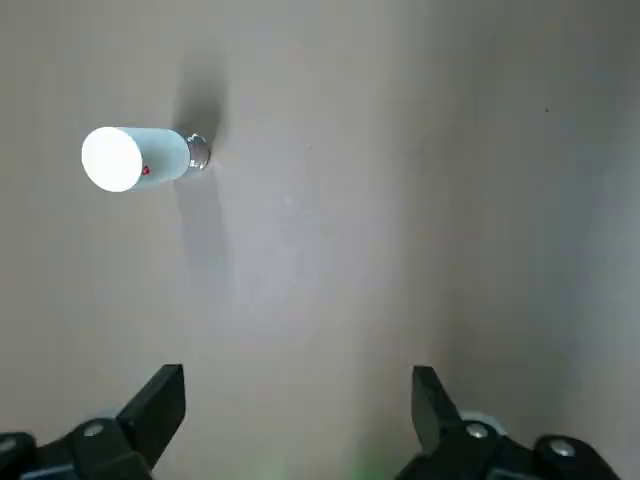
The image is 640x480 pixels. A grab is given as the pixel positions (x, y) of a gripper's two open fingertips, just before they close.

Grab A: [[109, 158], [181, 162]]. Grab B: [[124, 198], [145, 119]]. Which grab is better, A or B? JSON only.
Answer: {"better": "B", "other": "finger_hits_object"}

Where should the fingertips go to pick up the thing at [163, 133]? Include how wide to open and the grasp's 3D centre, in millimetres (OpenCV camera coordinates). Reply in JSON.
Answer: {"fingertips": [[121, 117], [137, 199]], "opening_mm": 80, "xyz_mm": [-188, -85, 379]}

